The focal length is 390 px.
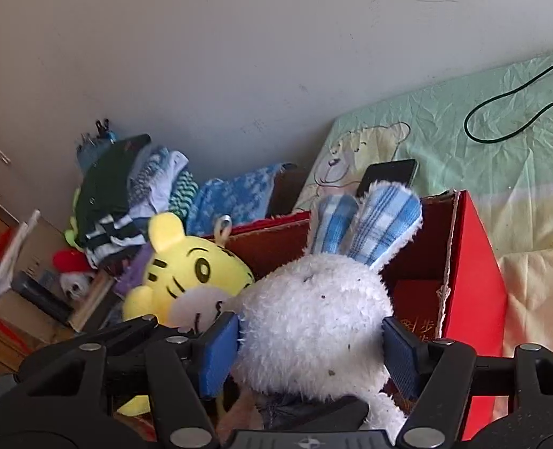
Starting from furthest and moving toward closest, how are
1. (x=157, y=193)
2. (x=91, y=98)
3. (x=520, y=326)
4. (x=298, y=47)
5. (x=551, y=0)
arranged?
(x=91, y=98) → (x=157, y=193) → (x=298, y=47) → (x=551, y=0) → (x=520, y=326)

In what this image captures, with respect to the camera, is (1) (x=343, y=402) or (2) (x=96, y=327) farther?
(2) (x=96, y=327)

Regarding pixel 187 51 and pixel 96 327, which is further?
pixel 96 327

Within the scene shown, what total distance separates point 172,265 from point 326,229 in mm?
175

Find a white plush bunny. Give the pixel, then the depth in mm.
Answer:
[314, 321], 130 mm

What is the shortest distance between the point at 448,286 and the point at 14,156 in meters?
1.723

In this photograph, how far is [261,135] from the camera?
0.801 m

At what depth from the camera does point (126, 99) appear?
866 mm

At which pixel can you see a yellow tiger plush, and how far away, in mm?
(191,273), 321 mm

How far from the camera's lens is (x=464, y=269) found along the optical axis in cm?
19.9

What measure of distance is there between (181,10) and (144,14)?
0.293ft

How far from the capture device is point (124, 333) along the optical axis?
193 millimetres

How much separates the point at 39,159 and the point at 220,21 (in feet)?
3.483

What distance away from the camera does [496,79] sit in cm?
46.9

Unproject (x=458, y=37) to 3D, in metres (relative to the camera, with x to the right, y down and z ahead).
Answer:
(0.255, -0.269, 0.481)

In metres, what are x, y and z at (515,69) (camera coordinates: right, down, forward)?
(0.330, -0.221, 0.454)

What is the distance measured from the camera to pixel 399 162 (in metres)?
0.475

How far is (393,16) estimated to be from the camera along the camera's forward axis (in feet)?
1.637

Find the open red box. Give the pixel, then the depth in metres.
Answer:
(479, 263), 0.223 metres

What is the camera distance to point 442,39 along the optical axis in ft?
1.623

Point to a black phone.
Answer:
(389, 173)
